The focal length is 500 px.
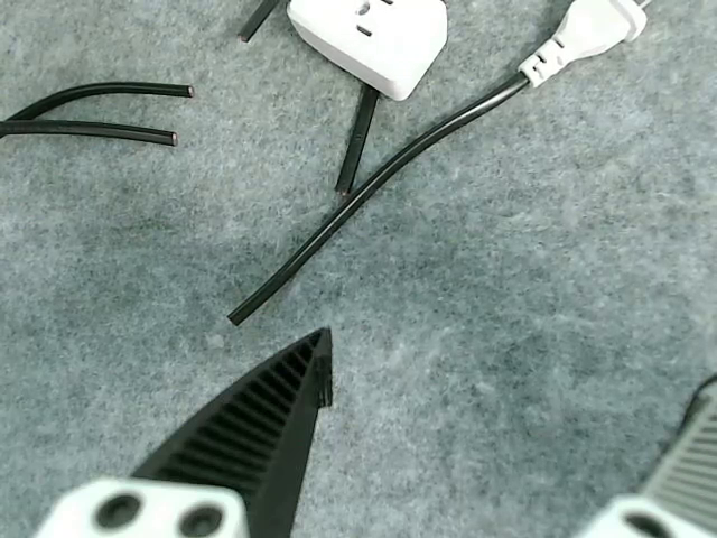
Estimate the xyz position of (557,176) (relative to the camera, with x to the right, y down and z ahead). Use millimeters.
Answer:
(67, -32, 171)

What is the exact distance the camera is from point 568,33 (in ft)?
0.547

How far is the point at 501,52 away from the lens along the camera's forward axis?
178mm

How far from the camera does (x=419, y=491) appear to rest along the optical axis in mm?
168

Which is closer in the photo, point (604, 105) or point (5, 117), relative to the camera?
point (604, 105)

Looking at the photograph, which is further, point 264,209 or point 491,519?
point 264,209

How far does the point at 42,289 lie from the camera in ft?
0.639

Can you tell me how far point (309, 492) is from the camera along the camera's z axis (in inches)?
6.81

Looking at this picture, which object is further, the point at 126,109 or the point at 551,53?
the point at 126,109

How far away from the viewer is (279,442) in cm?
9.3

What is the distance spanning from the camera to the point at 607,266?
0.544ft

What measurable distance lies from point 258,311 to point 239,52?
0.098 m

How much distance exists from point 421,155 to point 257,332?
8.6cm

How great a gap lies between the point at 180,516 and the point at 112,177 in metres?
0.159

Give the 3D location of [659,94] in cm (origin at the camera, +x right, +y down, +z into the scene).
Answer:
(10.0, -5.9, 16.9)

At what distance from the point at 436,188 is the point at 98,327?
135 mm

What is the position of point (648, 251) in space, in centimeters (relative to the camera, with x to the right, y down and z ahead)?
(9.4, -0.6, 16.5)

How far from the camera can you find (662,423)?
16.0 cm

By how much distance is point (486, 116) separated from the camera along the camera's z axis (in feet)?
0.579

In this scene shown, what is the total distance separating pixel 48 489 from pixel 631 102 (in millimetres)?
248

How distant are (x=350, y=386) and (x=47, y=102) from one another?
6.39 inches
